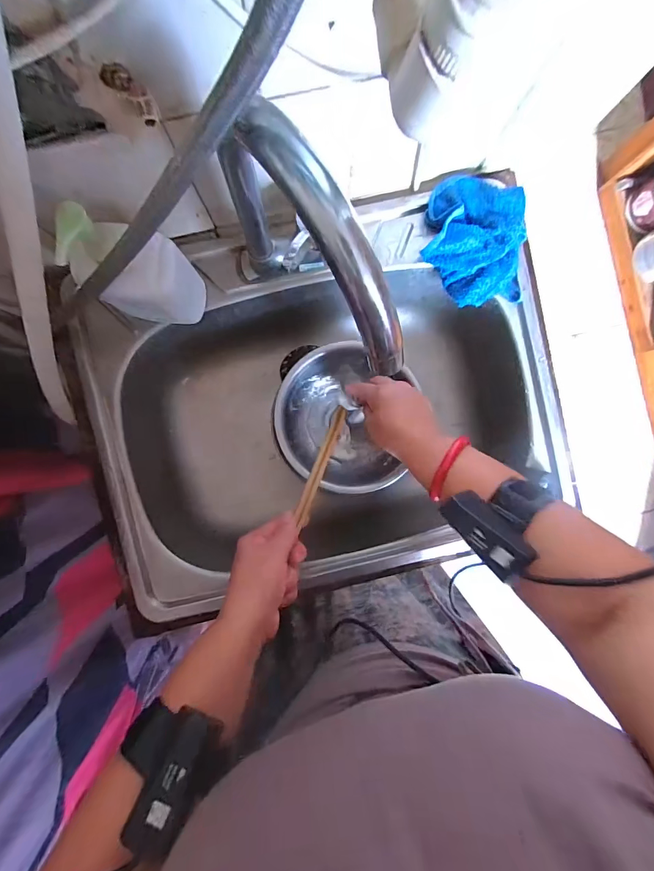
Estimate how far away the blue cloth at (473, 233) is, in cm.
42.0
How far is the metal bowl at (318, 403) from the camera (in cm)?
49.2
